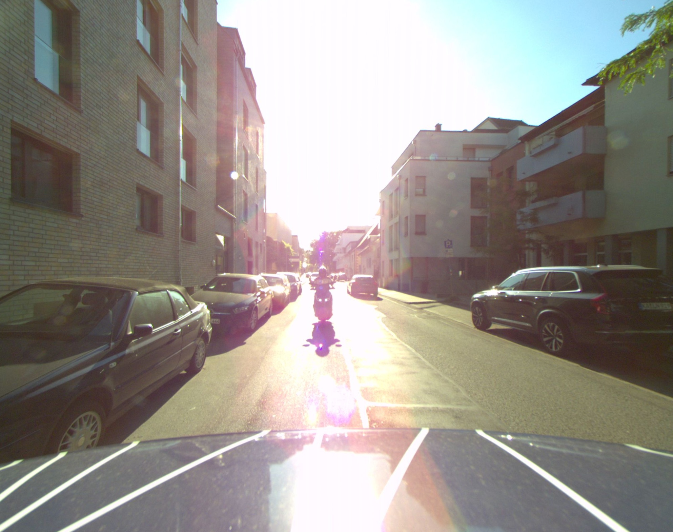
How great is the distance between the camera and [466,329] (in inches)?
394

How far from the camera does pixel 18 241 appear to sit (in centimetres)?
477

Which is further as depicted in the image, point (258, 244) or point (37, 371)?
point (258, 244)

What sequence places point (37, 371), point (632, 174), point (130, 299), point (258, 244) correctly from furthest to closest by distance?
point (258, 244)
point (632, 174)
point (130, 299)
point (37, 371)

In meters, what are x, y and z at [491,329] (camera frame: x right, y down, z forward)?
(4.33, 1.78, 8.88)

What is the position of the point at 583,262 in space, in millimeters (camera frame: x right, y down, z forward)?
(12868, -164, 16920)

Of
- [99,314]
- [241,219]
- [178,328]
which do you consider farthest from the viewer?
[241,219]

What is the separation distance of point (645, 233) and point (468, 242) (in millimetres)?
11606

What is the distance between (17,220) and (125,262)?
284 centimetres

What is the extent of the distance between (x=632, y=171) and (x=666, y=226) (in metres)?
2.64

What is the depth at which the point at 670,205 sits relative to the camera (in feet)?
38.3

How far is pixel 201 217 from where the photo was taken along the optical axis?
496 inches

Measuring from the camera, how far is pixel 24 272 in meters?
4.88

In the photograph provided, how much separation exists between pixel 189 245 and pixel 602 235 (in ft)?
56.8

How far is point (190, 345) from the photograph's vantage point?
416 cm

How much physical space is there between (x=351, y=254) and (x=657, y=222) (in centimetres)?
5769

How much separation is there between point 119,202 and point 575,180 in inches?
813

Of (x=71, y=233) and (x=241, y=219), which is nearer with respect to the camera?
(x=71, y=233)

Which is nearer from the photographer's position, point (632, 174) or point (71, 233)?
point (71, 233)

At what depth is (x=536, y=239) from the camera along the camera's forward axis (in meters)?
17.9

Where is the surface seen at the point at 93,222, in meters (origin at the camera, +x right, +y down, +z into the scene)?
(-5.32, -0.94, 6.47)

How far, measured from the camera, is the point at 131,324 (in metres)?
3.12

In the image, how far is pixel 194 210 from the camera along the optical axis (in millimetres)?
11786
